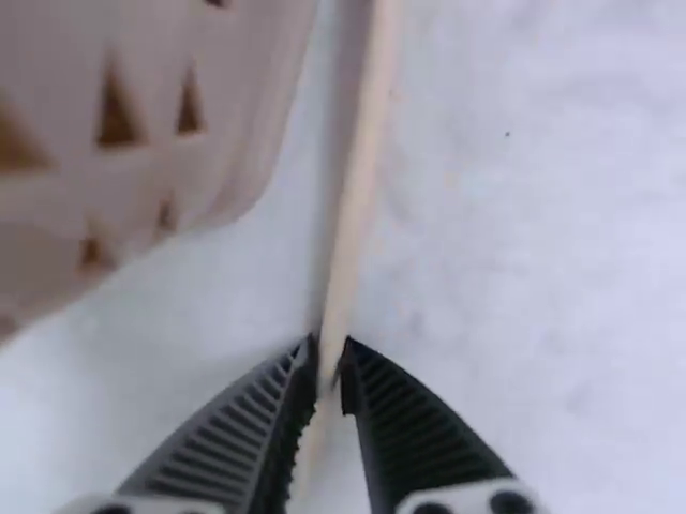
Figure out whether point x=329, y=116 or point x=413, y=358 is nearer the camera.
Point x=329, y=116.

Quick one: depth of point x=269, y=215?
12 cm.

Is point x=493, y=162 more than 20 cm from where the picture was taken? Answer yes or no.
No.

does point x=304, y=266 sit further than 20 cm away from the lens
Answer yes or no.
No.

